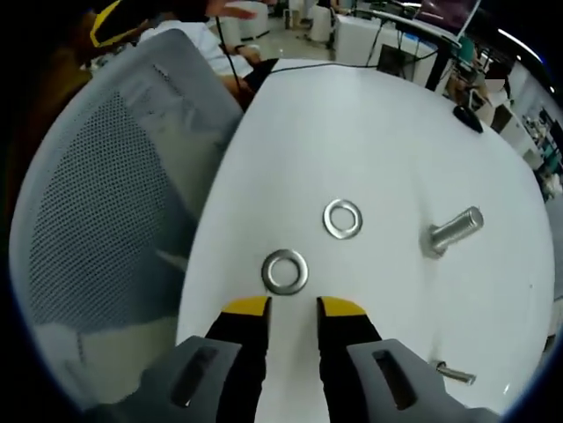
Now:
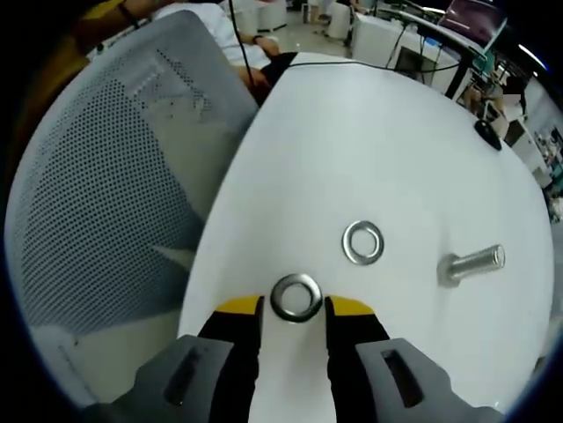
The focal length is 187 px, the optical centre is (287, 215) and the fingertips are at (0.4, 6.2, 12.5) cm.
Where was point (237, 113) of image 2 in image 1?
[224, 118]
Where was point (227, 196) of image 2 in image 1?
[219, 191]
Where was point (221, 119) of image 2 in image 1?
[210, 124]
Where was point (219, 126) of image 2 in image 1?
[208, 131]
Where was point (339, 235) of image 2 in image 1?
[320, 213]
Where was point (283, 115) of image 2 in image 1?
[266, 116]
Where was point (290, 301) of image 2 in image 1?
[278, 275]
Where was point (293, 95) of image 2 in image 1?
[276, 98]
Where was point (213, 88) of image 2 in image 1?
[202, 97]
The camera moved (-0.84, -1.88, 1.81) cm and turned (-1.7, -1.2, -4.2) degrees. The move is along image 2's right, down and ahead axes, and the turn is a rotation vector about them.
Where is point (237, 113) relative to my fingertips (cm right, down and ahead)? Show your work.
In image 1: (224, 118)
Lens distortion: too large to triangulate
Depth ≈ 18.5 cm
Right of the camera ≈ -5.8 cm
Down from the camera ≈ -11.7 cm
Offset = (right, down, depth) - fingertips = (-5.8, -11.7, 18.5) - (0.4, 6.2, 12.5) = (-6.2, -17.9, 6.0) cm
Between the fingers? no
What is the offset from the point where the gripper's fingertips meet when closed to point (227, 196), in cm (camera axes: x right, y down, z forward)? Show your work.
In image 1: (219, 191)
Lens distortion: too large to triangulate
Depth ≈ 15.3 cm
Right of the camera ≈ -5.1 cm
Down from the camera ≈ -1.6 cm
Offset = (right, down, depth) - fingertips = (-5.1, -1.6, 15.3) - (0.4, 6.2, 12.5) = (-5.5, -7.8, 2.8) cm
Between the fingers? no
